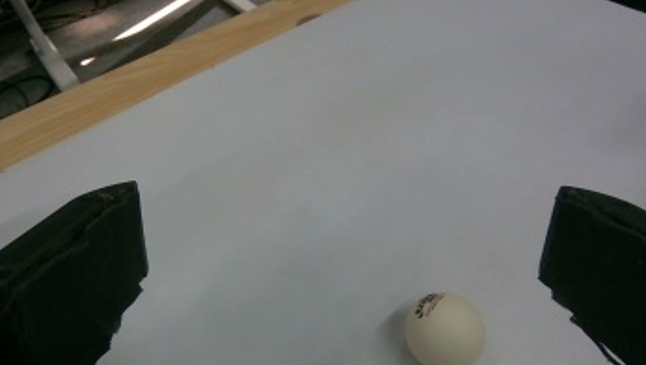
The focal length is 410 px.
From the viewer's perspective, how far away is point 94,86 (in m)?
0.406

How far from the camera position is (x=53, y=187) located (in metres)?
0.297

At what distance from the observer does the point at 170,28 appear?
1598 mm

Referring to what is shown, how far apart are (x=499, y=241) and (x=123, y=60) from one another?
1.557 m

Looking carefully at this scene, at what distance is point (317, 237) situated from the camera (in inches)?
10.73

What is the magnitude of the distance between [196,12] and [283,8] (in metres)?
1.363

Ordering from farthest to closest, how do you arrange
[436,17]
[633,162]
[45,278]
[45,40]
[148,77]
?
[45,40]
[436,17]
[148,77]
[633,162]
[45,278]

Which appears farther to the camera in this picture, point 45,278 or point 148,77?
point 148,77

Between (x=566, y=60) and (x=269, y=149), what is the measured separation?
0.306 metres

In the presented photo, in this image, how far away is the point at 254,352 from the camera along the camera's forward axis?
0.224 meters

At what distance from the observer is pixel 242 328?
0.233 meters

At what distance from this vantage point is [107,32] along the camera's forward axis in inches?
62.49

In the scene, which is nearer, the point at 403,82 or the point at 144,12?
the point at 403,82

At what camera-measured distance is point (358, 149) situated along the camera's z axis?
12.76 inches

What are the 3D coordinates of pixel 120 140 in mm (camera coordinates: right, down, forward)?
(-169, -35, 329)

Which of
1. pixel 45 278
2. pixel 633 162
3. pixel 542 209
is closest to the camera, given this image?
pixel 45 278

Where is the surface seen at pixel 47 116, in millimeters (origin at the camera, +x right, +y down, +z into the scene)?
(-267, -64, 377)

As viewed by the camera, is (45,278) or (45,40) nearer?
(45,278)

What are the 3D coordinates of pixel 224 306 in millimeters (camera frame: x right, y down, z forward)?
(-60, 75, 241)

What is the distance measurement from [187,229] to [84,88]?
23.8 cm

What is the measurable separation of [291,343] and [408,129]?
7.73 inches

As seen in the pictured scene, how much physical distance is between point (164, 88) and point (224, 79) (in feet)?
0.237

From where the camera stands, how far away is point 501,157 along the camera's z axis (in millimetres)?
321
